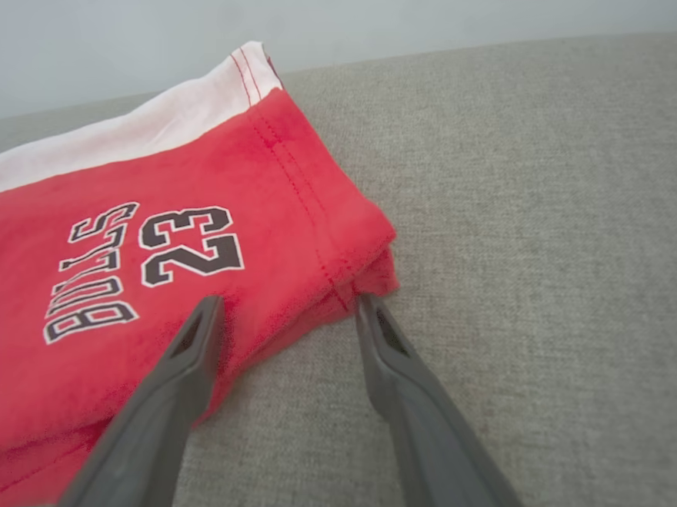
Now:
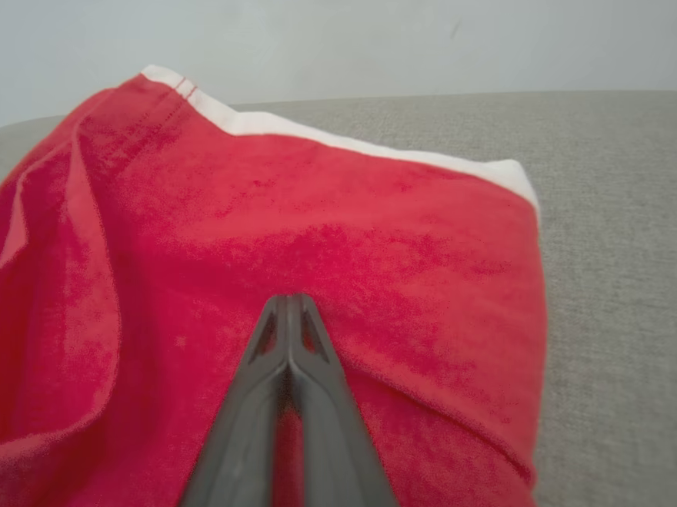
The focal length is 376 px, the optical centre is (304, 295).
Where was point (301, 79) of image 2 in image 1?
[174, 66]
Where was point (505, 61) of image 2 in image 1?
[394, 21]
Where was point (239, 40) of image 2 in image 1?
[92, 28]
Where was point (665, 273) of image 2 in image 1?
[512, 393]
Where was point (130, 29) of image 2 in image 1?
out of view
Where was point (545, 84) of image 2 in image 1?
[442, 43]
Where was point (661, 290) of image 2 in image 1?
[503, 425]
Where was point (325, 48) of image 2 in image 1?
[191, 26]
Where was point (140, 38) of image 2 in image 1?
out of view
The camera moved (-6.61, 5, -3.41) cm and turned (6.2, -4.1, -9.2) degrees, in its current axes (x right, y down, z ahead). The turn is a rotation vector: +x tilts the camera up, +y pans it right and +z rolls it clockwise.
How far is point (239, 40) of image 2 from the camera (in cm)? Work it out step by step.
Same point in image 1: (92, 28)
Lens distortion: too large to triangulate
Depth ≈ 43.9 cm
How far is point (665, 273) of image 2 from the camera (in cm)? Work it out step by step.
Same point in image 1: (512, 393)
Lens distortion: too large to triangulate
Depth ≈ 11.9 cm
